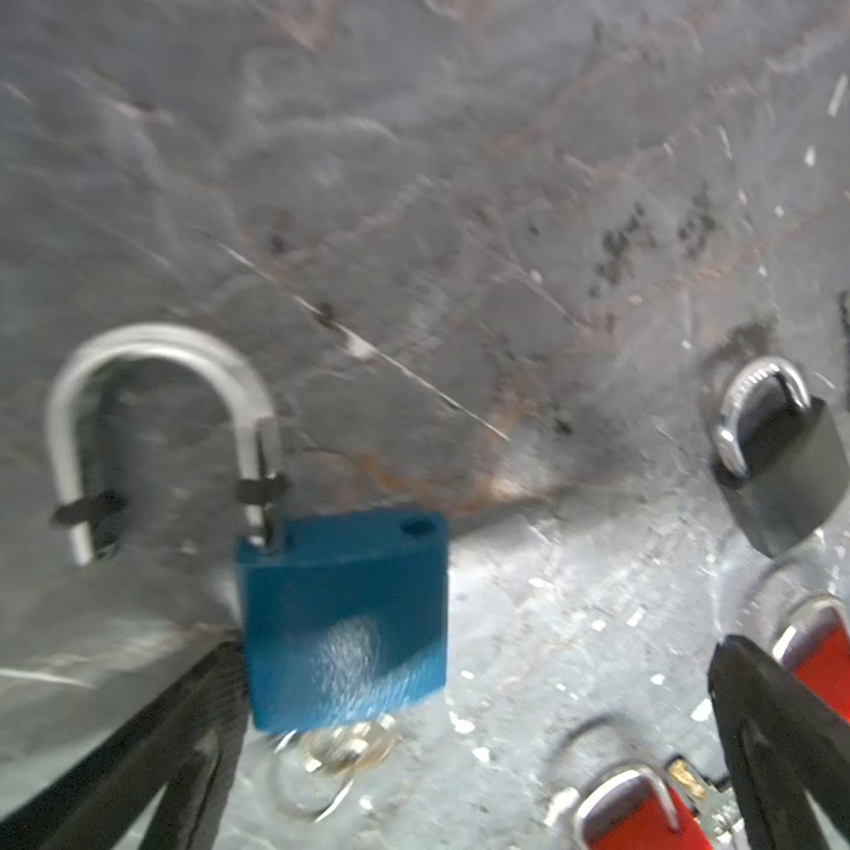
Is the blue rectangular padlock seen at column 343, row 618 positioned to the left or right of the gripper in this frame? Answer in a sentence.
The blue rectangular padlock seen at column 343, row 618 lies to the gripper's left.
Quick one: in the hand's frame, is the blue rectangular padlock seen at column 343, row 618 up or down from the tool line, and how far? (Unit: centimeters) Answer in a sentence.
In tool coordinates, the vertical delta from the gripper's pointing axis to the blue rectangular padlock seen at column 343, row 618 is 1.8 centimetres up.
